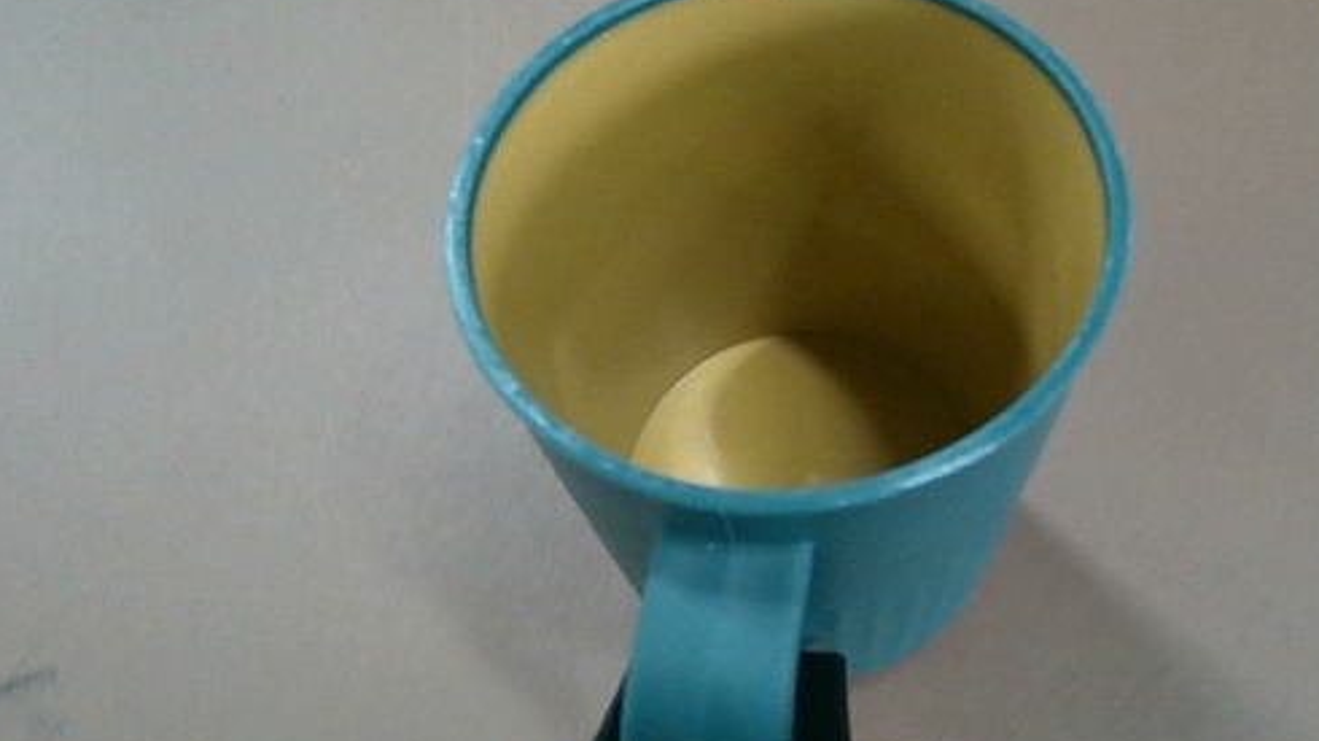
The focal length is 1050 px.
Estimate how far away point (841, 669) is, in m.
0.151
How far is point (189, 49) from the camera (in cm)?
34.6
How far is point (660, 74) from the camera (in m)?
0.147
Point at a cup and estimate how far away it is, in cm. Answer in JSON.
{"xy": [787, 233], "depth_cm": 18.3}
